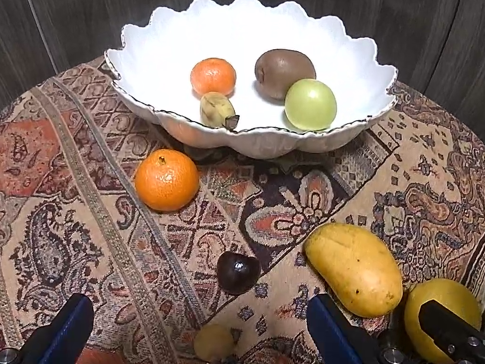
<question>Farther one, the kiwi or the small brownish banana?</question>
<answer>the kiwi</answer>
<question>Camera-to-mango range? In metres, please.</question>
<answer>0.157 metres</answer>
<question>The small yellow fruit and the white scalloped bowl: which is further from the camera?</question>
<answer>the white scalloped bowl</answer>
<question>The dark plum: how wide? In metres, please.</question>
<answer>0.027 metres</answer>
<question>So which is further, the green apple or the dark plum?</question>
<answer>the green apple</answer>
